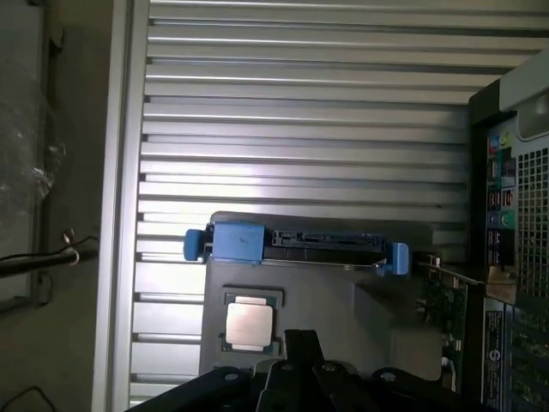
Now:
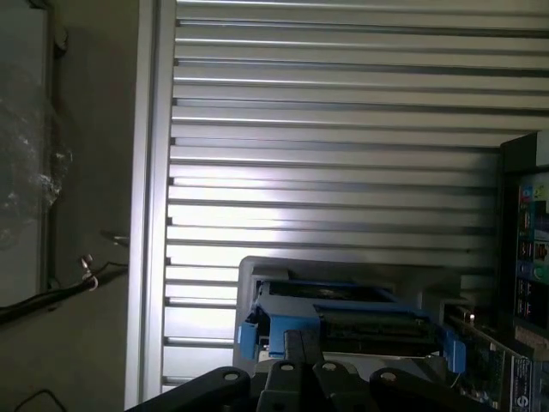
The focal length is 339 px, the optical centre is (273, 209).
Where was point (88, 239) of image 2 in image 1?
[81, 234]
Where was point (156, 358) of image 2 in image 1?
[126, 314]
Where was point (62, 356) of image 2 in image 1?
[52, 352]
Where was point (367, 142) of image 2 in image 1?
[337, 99]
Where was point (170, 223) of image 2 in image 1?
[142, 179]
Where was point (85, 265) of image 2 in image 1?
[67, 240]
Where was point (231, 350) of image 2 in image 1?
[201, 306]
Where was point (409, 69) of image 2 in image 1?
[379, 28]
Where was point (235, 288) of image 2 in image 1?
hidden
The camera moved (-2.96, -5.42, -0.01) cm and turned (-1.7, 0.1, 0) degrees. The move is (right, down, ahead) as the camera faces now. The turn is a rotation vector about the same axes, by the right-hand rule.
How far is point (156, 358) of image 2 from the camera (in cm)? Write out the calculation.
In image 1: (126, 314)
Lens distortion: small
Corrected for the turn = (126, 314) rotated by (1.7, -0.1, 0) degrees = (127, 303)
Shift in y = 303 - 358 = -55 px
Pixels from centre = 303 - 209 = 94 px
Depth = (focal length × move down - pixels from centre × move ahead) / shift = (339 × (-5.42) - 94 × (-0.01)) / (-55) = (-1837.38 - (-0.94)) / (-55) = -1836.44 / (-55) = 33.4 cm
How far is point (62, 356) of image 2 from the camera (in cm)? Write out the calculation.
In image 1: (52, 352)
Lens distortion: small
Corrected for the turn = (52, 352) rotated by (1.7, -0.1, 0) degrees = (54, 340)
Shift in y = 340 - 356 = -16 px
Pixels from centre = 340 - 209 = 131 px
Depth = (focal length × move down - pixels from centre × move ahead) / shift = (339 × (-5.42) - 131 × (-0.01)) / (-16) = (-1837.38 - (-1.31)) / (-16) = -1836.07 / (-16) = 114.8 cm
